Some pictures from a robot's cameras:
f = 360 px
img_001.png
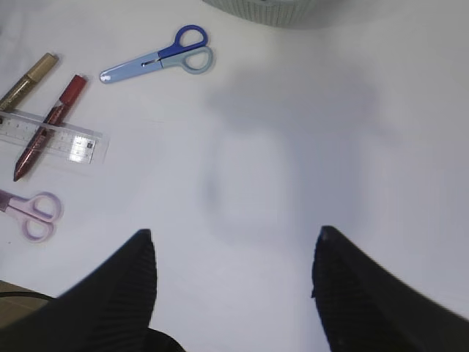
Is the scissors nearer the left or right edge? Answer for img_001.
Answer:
left
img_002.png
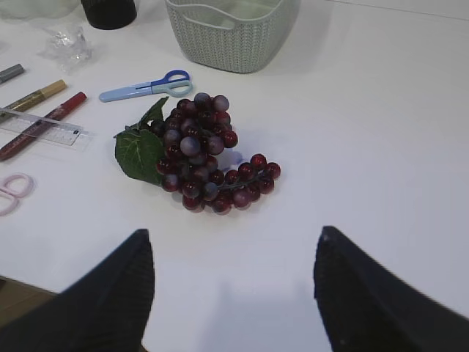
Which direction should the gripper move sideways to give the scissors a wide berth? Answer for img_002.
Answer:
right
